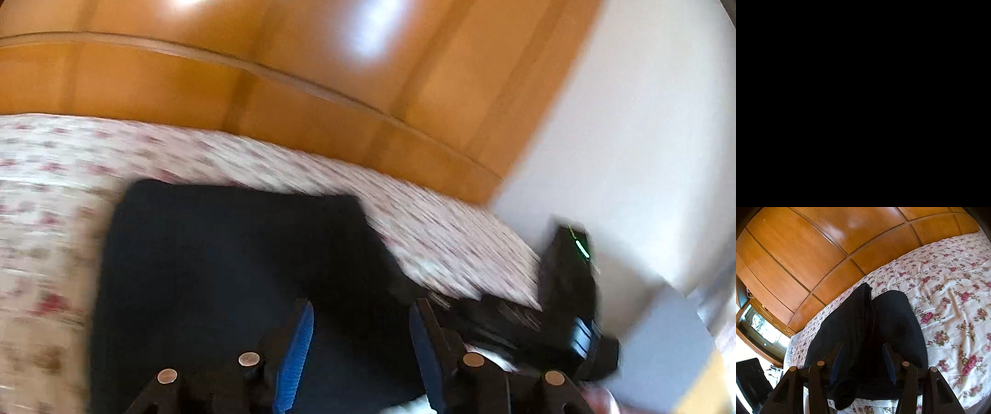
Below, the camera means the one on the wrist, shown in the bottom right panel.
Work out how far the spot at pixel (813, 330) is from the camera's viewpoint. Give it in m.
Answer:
0.551 m from the camera.
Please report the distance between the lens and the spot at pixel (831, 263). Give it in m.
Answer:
Roughly 0.497 m from the viewpoint.
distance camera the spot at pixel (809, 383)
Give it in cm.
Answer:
Around 4.6 cm.
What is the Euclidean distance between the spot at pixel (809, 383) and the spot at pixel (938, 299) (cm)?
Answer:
~22.9 cm
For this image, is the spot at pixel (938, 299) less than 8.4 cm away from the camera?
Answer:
No
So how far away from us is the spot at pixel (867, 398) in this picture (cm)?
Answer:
It's 11.1 cm away.
